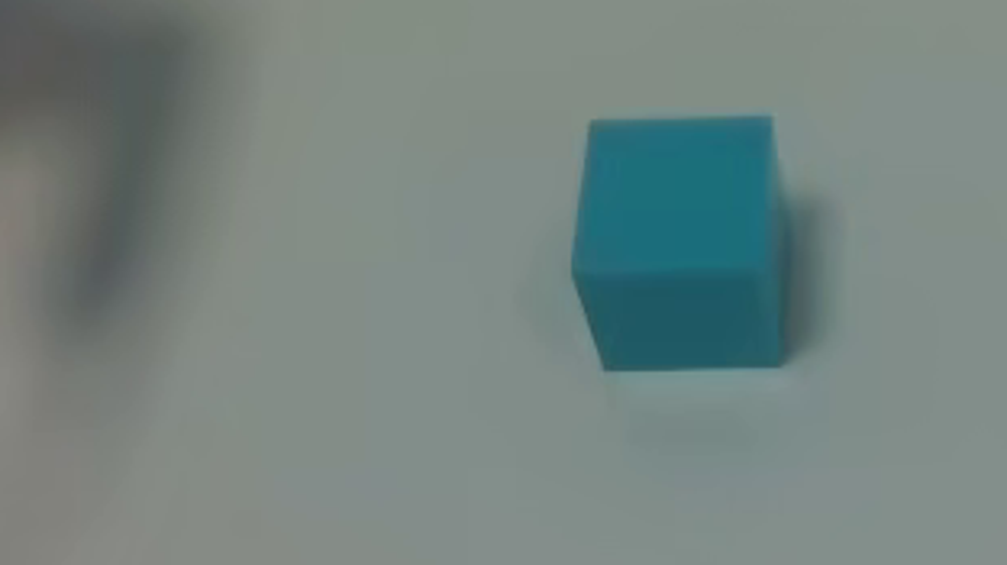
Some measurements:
> i wonder if the cyan block seen at (x=679, y=224) is wider than 0.03 m
a: Yes
b: No
a
> Depth to the cyan block seen at (x=679, y=224), please.
a: 0.41 m
b: 0.81 m
c: 0.21 m
a
